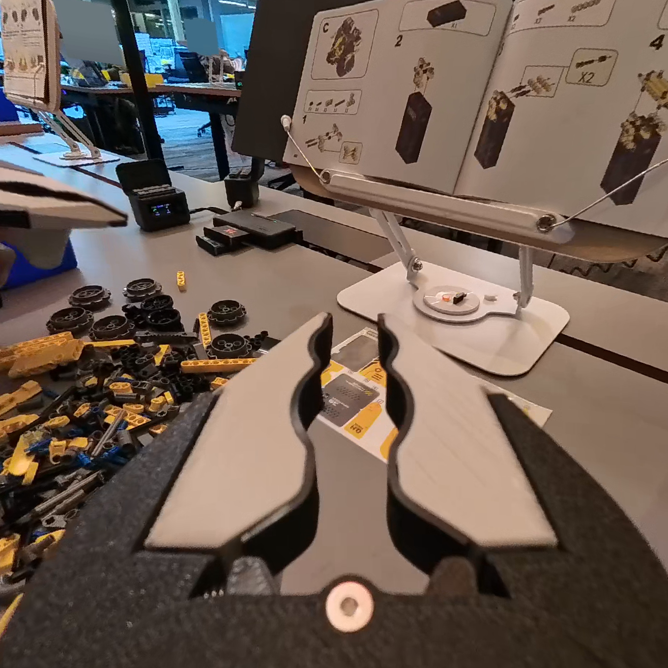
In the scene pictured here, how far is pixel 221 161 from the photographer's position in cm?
339.5

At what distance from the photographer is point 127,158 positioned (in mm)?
1274

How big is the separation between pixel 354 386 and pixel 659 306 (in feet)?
1.26

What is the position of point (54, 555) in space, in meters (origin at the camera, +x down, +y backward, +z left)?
(0.035, -0.063, 0.043)

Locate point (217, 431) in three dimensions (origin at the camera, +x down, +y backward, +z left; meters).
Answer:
(0.021, -0.086, 0.024)

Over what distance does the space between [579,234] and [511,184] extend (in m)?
0.06

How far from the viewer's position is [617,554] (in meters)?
0.06

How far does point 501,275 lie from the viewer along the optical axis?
51.2 cm

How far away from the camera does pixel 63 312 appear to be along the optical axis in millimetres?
423

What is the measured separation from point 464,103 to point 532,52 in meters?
0.05

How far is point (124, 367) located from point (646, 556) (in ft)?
1.22

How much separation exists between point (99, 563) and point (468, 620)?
55 millimetres

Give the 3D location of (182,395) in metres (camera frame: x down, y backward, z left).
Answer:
(0.049, -0.316, 0.117)

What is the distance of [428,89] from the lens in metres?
0.30

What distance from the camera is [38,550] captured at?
0.21 meters

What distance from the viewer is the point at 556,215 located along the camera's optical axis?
0.823ft

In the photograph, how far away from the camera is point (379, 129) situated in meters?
0.32
